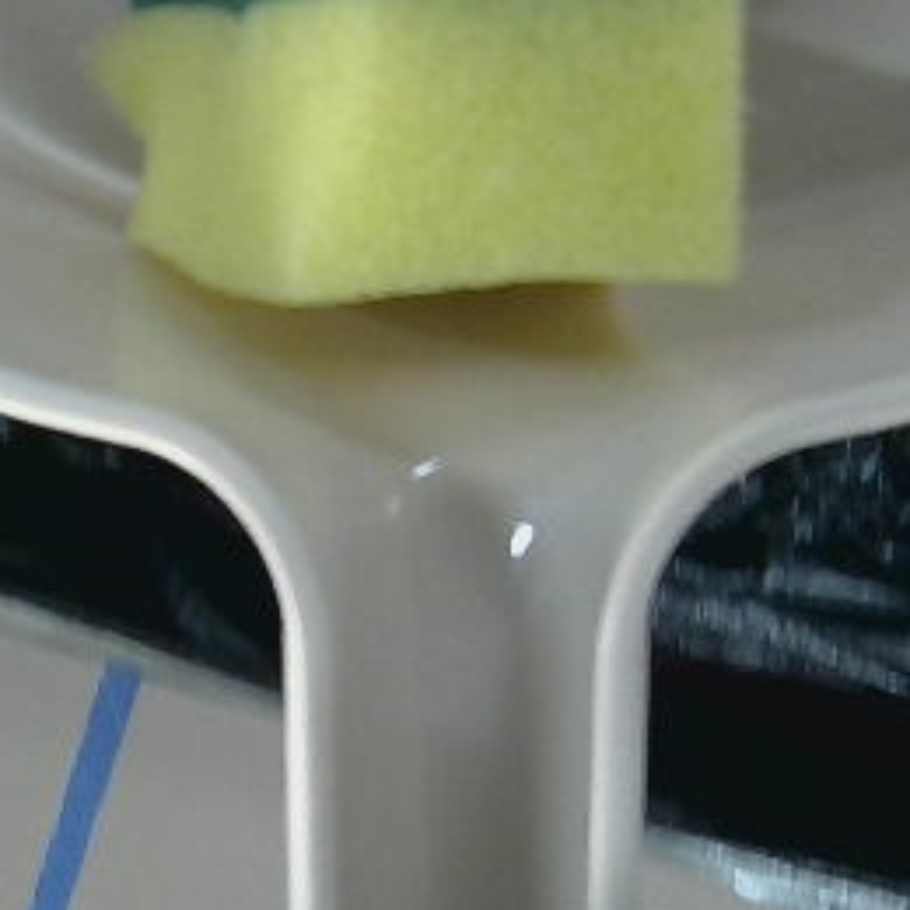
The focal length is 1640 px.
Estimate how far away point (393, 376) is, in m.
0.17
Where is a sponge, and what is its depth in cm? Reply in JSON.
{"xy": [474, 96], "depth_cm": 16.4}
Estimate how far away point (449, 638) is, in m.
0.15
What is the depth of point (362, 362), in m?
0.17
